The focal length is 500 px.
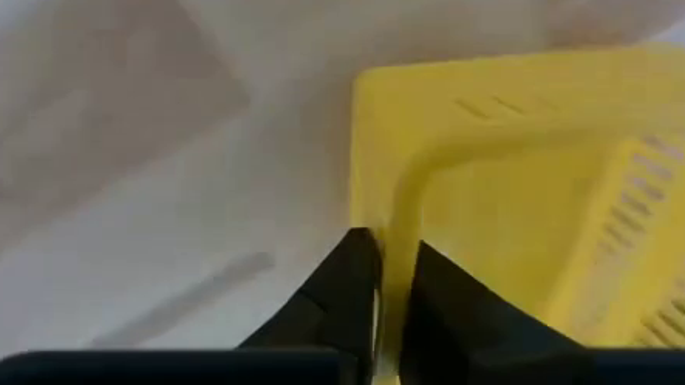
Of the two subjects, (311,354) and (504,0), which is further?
(504,0)

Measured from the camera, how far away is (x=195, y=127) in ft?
0.419

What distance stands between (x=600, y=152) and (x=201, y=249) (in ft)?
0.415

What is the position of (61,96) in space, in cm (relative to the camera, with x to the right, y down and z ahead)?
(-6.7, -2.3, 11.5)

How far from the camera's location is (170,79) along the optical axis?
0.119m

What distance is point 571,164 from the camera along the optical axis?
0.512 feet

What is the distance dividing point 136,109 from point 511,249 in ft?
0.407

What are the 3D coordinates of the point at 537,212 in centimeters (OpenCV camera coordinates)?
(6.3, 0.6, 16.3)

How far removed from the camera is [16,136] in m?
0.119

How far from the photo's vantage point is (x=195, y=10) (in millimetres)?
110

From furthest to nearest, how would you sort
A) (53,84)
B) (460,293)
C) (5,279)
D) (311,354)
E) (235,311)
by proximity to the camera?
(235,311)
(5,279)
(53,84)
(460,293)
(311,354)

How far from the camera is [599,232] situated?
17.1cm

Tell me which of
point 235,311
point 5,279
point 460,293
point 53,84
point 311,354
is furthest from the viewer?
point 235,311

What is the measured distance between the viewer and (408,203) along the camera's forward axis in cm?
7.9

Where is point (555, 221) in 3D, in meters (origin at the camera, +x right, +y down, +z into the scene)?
(0.070, 0.010, 0.167)

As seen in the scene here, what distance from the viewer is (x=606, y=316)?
17.9 centimetres

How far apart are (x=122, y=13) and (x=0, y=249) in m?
0.079

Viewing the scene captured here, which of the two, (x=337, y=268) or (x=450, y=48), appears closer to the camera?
(x=337, y=268)

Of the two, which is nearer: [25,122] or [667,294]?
[25,122]

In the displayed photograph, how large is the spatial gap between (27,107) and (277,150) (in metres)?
0.062

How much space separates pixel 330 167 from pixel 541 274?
0.293 feet

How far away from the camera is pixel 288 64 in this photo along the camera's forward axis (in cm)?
12.2

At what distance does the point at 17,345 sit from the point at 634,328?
20.3 centimetres
